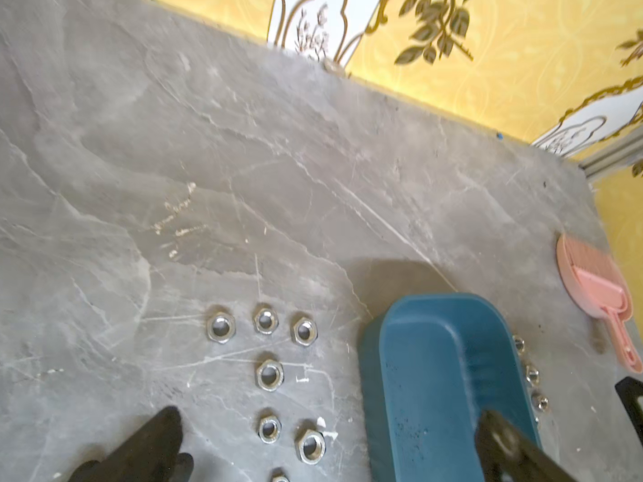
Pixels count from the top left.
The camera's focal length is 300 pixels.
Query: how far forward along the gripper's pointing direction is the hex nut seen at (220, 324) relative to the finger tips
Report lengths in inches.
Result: The hex nut seen at (220, 324): 6.2 in.
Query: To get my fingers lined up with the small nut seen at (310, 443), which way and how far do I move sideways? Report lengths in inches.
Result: From here, 0.4 in left.
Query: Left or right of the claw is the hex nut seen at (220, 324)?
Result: My answer: left.
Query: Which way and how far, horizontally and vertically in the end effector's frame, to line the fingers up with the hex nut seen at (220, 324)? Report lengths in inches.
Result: Shift 3.7 in left and 3.6 in down.
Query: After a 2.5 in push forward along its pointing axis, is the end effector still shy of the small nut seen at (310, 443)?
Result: yes
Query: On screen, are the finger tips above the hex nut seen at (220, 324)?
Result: No.
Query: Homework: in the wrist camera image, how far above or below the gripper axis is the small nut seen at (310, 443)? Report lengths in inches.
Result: A correction of 7.1 in down.
